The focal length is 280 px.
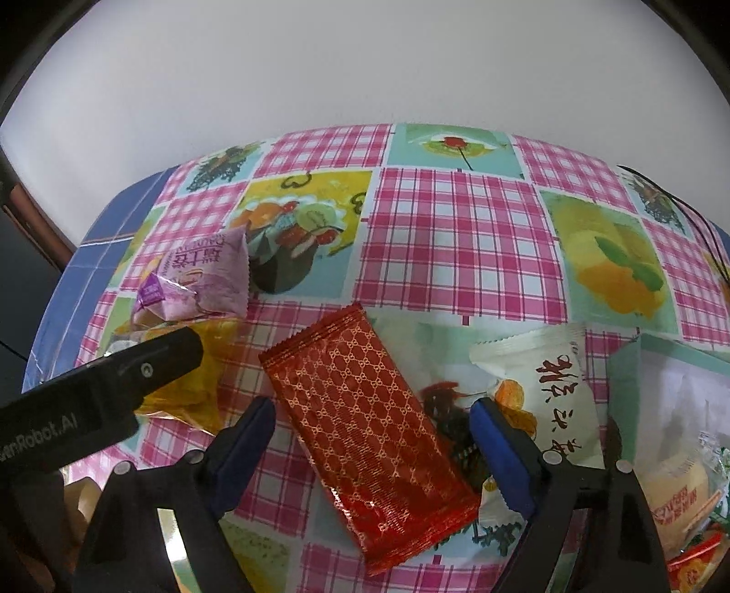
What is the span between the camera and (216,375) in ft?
0.42

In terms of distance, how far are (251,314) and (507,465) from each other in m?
0.15

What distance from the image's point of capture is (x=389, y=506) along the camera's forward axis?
9.6 centimetres

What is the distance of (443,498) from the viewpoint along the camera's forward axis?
9.4cm

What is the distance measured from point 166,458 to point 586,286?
10.79 inches

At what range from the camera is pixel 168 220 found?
22.8 cm

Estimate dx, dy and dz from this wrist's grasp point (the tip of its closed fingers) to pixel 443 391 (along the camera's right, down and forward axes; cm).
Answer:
(3.3, -0.4, -0.4)

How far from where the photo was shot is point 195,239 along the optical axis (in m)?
0.20

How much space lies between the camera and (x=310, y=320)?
149 mm

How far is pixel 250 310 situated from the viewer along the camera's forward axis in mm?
158

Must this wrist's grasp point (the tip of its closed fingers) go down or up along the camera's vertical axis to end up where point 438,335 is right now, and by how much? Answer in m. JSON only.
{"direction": "up", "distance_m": 0.030}

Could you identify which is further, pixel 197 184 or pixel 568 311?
pixel 197 184

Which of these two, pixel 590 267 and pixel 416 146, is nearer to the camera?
pixel 590 267

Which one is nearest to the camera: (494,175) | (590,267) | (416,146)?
(590,267)

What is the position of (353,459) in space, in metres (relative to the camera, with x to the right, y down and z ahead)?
(-0.007, 0.058, 0.108)

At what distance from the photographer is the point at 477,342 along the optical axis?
13.2 centimetres

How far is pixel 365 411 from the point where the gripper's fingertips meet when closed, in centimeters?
1.2

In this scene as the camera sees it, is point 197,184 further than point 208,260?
Yes

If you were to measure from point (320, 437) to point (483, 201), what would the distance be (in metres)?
0.17

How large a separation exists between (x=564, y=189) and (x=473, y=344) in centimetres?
16.4

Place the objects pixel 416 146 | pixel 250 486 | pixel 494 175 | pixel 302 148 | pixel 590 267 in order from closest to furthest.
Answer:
pixel 250 486
pixel 590 267
pixel 494 175
pixel 416 146
pixel 302 148

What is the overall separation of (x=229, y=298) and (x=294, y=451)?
0.09 m

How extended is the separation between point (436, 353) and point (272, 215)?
0.499 feet

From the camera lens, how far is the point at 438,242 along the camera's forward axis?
0.16m

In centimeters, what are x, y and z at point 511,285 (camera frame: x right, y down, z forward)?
(7.8, -2.0, 14.0)

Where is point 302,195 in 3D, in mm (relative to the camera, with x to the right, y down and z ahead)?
(-51, -96, 195)

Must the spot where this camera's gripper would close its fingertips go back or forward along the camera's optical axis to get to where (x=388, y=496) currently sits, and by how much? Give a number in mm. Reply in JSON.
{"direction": "back", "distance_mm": 31}
